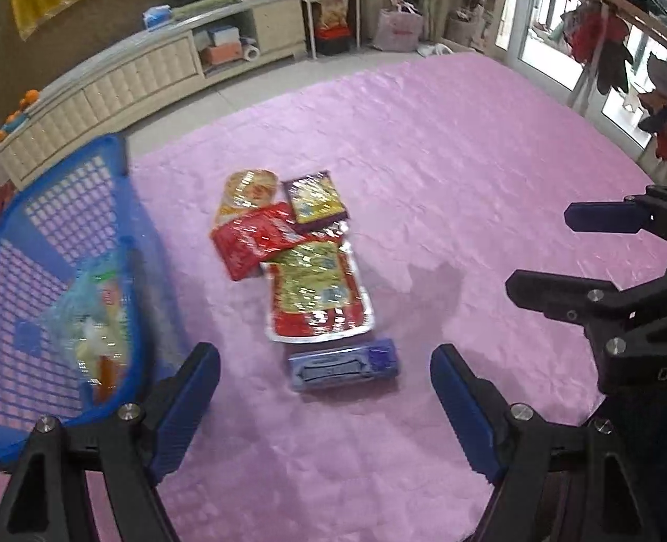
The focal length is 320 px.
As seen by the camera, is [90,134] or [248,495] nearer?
[248,495]

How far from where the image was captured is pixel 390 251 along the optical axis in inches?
11.46

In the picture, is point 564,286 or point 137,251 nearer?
point 564,286

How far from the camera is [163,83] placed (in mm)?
1139

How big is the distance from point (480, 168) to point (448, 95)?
0.184 m

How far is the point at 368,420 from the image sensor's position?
219mm

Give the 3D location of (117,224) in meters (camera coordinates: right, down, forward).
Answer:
(-0.131, -0.027, 0.160)

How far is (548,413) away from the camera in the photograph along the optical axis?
204 millimetres

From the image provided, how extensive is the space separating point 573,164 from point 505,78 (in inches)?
10.85

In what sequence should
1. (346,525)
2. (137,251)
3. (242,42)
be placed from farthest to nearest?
(242,42) > (346,525) > (137,251)

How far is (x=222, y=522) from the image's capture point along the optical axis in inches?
6.92

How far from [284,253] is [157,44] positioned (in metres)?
1.388

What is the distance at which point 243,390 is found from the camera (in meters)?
0.232

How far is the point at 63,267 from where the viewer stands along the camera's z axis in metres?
0.266

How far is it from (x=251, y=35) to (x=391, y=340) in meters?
1.637

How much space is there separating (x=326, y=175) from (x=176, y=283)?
7.54 inches

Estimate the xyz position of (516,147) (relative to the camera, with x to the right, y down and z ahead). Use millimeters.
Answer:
(258, -170, 370)

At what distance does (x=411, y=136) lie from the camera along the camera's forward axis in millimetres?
380

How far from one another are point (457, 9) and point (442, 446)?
2415 millimetres

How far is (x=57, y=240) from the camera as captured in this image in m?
0.249

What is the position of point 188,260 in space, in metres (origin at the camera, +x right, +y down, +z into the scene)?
(-0.144, -0.009, 0.295)

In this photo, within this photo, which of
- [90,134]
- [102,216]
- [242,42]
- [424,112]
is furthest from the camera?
[242,42]

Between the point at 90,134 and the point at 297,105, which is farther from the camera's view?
the point at 90,134
